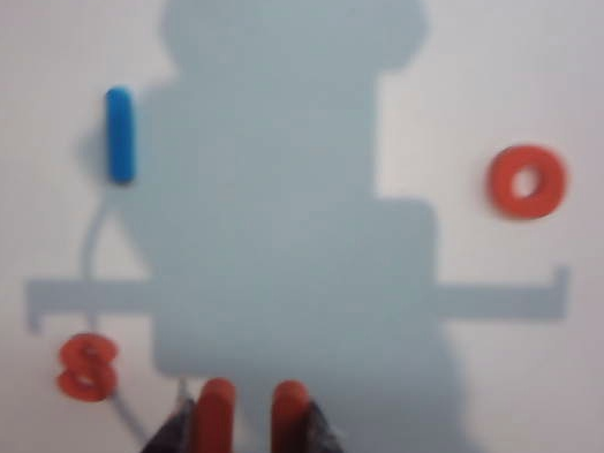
Work out how far the spot at x=309, y=22 is from the camera's viewpoint. Round it.

17 centimetres.

what is distance of the spot at x=566, y=218 to the camera
Round it.

18 centimetres.

Tell me how far it is between the spot at x=416, y=404 and the spot at x=6, y=282. Round it.

15 centimetres.

